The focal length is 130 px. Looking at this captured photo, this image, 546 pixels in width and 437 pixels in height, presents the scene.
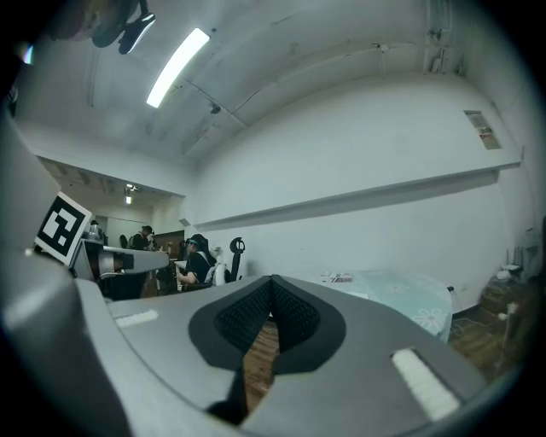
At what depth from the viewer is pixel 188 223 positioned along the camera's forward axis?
99.39 inches

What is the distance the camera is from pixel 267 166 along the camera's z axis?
165.2cm

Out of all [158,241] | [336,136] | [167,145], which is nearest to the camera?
[336,136]

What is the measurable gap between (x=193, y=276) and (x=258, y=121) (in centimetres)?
241.3

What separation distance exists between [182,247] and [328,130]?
3259mm

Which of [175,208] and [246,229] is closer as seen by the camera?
[246,229]

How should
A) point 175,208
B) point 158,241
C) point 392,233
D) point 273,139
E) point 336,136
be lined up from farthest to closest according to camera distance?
point 158,241 > point 175,208 > point 273,139 > point 336,136 > point 392,233

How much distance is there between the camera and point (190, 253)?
4.033ft

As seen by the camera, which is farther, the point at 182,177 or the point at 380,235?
the point at 182,177

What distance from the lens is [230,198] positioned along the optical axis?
1.946 metres

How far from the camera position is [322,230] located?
4.369ft

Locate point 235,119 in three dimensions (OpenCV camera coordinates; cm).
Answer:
(-62.3, -157.0, 177.6)

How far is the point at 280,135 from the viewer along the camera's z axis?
1619 mm

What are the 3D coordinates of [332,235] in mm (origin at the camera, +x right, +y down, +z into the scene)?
(617, 217, 1271)

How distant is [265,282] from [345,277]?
102.0 cm

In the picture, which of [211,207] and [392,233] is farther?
[211,207]

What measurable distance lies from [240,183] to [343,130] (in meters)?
1.533

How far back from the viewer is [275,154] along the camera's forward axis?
1.615 meters

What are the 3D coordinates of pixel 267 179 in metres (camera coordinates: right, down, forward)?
(-0.074, -0.457, 1.618)

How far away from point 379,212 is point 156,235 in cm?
691.8

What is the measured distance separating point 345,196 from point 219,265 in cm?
155.7

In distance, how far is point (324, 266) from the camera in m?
1.259

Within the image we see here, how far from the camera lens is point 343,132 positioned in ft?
3.846
